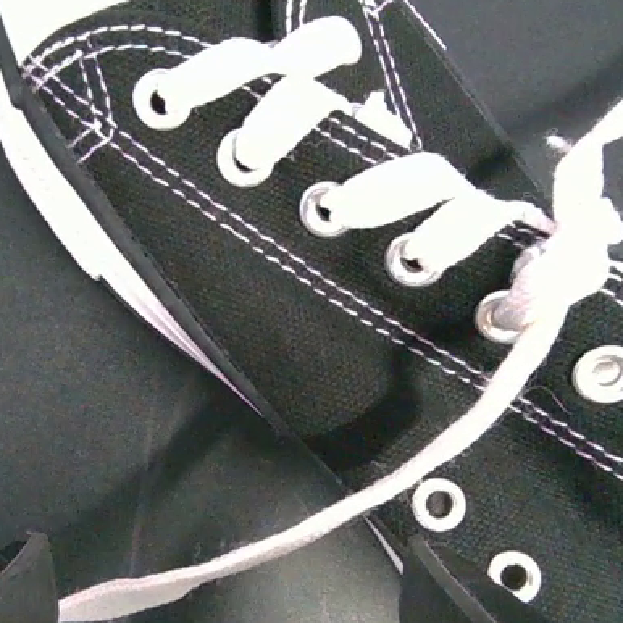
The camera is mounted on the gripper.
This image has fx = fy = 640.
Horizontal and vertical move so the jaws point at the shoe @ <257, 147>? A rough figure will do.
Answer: Right 4mm / up 57mm.
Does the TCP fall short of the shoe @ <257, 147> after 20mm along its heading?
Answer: Yes.
